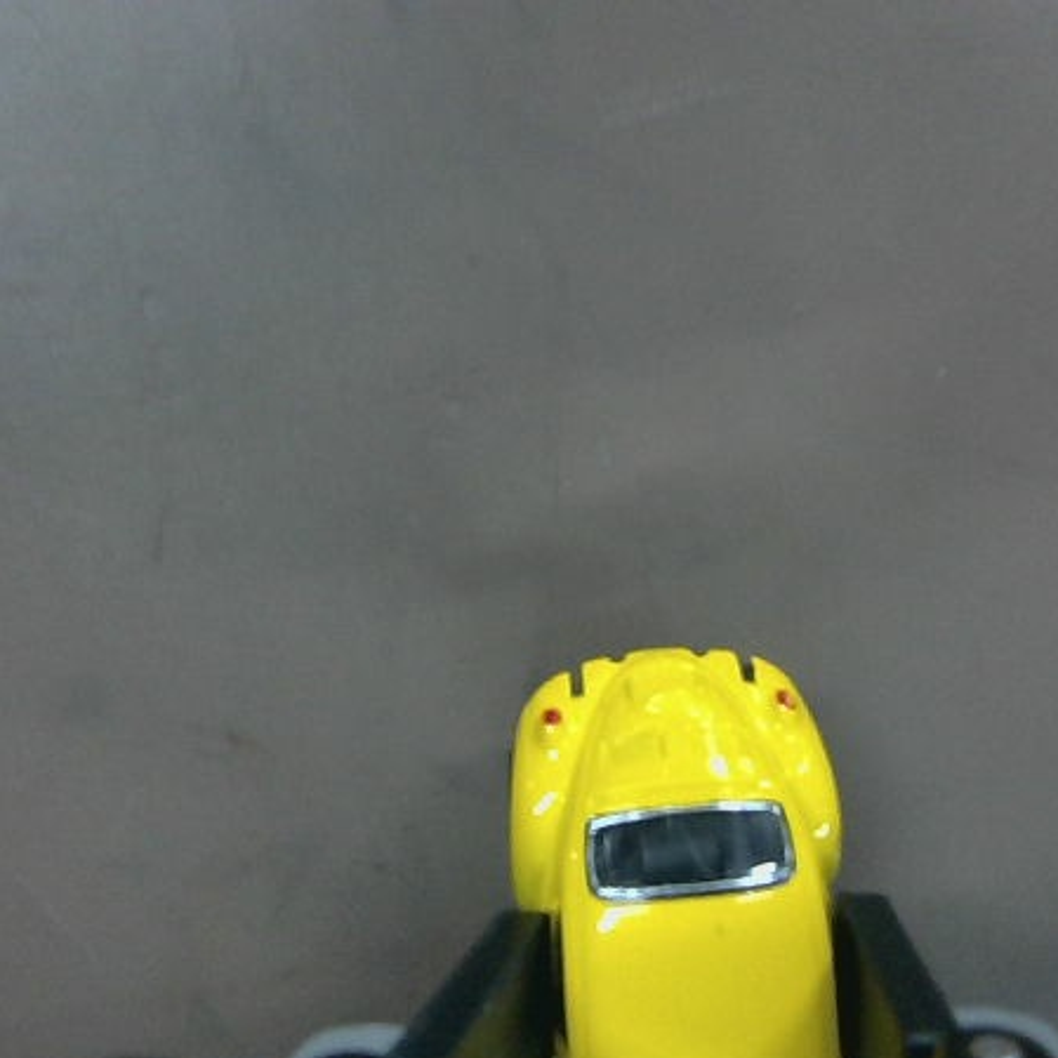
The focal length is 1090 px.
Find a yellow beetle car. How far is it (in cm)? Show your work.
Location: (677, 818)
Endpoints: (517, 889), (830, 889)
Apparent span = 830 - 517 = 313 px
Actual span ≈ 4.3 cm
Depth = focal length × actual span / apparent span = 1090 × 4.3 / 313 = 15.0 cm
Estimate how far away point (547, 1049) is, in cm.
11.2
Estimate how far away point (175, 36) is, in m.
0.165
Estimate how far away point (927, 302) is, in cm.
17.9
